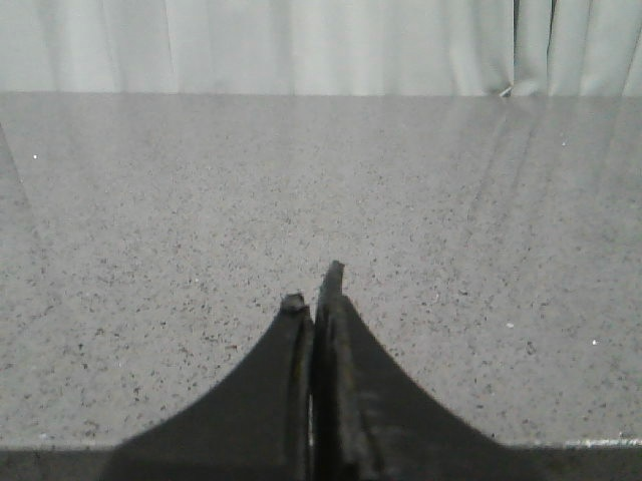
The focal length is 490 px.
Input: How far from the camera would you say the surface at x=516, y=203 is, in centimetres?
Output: 42.7
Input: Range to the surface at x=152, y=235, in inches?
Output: 14.7
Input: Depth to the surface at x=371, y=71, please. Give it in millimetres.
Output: 768
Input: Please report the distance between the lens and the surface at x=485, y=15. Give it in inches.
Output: 28.8
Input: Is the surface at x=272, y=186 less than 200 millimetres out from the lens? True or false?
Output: False
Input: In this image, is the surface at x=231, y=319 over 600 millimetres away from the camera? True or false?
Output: False
